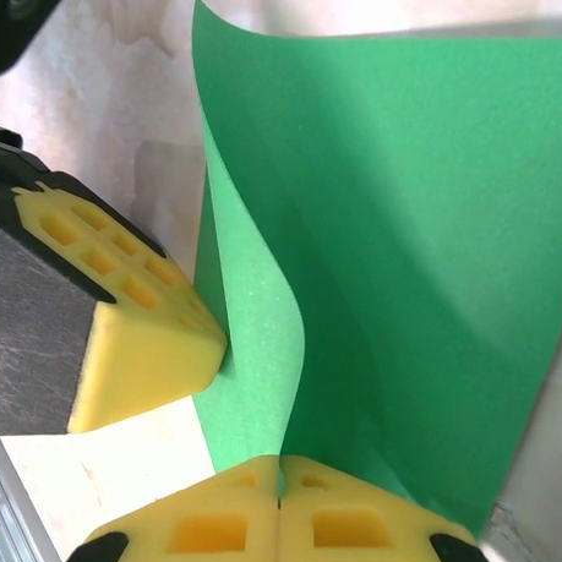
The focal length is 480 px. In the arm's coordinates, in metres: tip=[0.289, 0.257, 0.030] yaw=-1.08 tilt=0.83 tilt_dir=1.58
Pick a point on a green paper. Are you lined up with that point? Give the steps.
Green paper: at (408, 198)
Spot straight below the gripper: (341, 451)
Error right in the image ~ 0.016 m
Error up in the image ~ 0.054 m
Image right, in the arm's axes = (cos(yaw), sin(yaw)) = (cos(-1.08), sin(-1.08)) = (0.471, -0.882)
Image up, in the arm's axes = (-sin(yaw), cos(yaw)) = (0.882, 0.471)
Move = error right * image right + error up * image up = 0.016 * (0.471, -0.882) + 0.054 * (0.882, 0.471) = (0.055, 0.011) m
New position = tip + move = (0.289, 0.257) + (0.055, 0.011) = (0.344, 0.268) m
Distance to move = sqrt(0.055**2 + 0.011**2) = 0.056 m
Lined up (within 0.02 m)? 0.056 >= 0.02, so no
